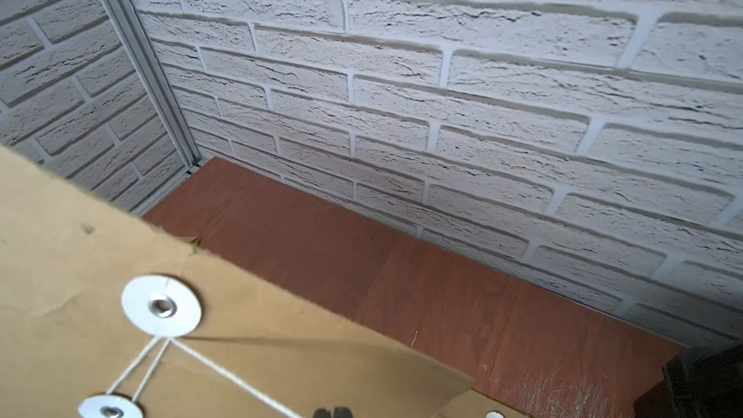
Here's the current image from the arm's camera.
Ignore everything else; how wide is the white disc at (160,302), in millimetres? Probably around 22 mm.
